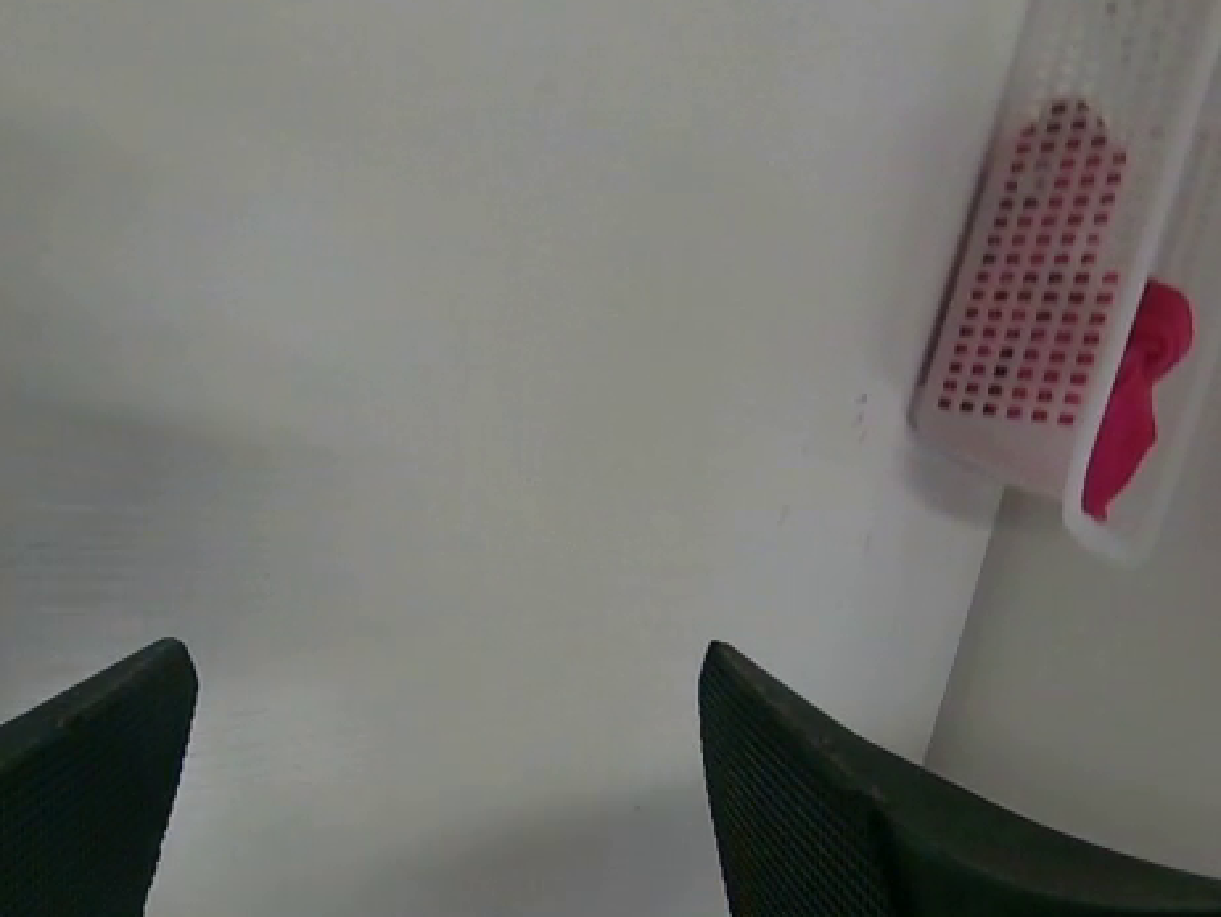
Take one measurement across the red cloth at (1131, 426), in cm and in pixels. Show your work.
True span: about 13.3 cm
Edge pixels: (1100, 520), (1176, 292)
Span in the image = sqrt((1176 - 1100)^2 + (520 - 292)^2) = 240 px
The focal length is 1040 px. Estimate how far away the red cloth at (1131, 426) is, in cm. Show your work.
Distance from the camera = focal length * true span / span in the image = 1040 * 13.3 / 240 = 57.6 cm
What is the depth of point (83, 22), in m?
0.218
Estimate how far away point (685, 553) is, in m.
0.455
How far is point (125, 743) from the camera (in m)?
0.123
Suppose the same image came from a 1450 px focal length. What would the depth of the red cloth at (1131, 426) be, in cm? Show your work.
Distance from the camera = focal length * true span / span in the image = 1450 * 13.3 / 240 = 80.4 cm
